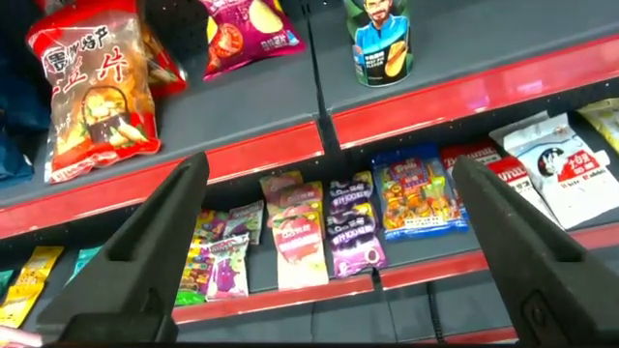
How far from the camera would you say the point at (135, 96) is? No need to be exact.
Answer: 17 inches
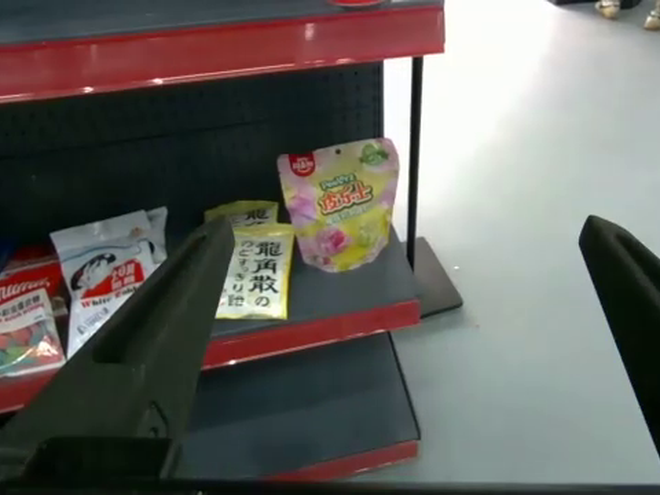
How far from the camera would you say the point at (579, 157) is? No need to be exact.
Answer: 68 inches
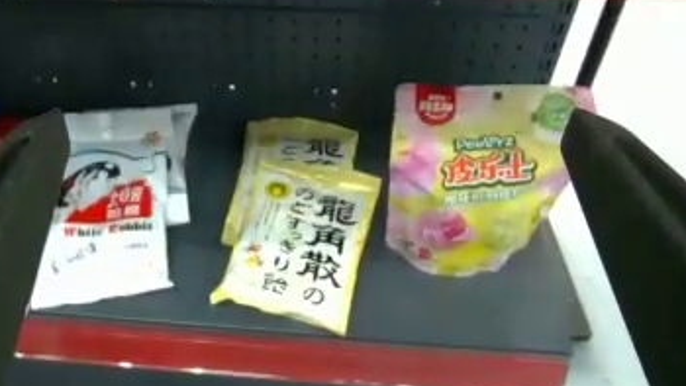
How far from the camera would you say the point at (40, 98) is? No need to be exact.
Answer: 31 inches
